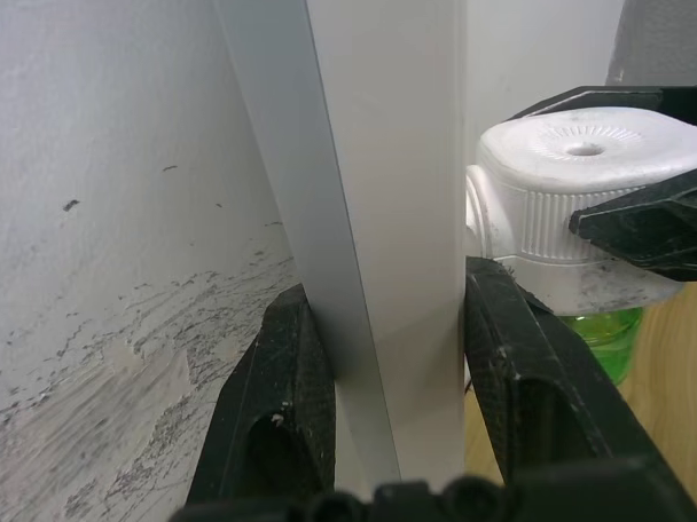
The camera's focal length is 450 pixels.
Query: What's the depth of the spot at pixel column 13, row 352 in this frame?
A: 50.8 centimeters
B: 5.0 centimeters
C: 10.8 centimeters
D: 23.5 centimeters
Result: C
Query: Quick sanity check: the spot at pixel column 171, row 489 more than 9 centimeters out from the camera?
A: Yes
B: No
Result: A
Query: Which is closer: the spot at pixel column 9, row 476, the spot at pixel column 373, row 167?
A: the spot at pixel column 9, row 476
B: the spot at pixel column 373, row 167
Result: B
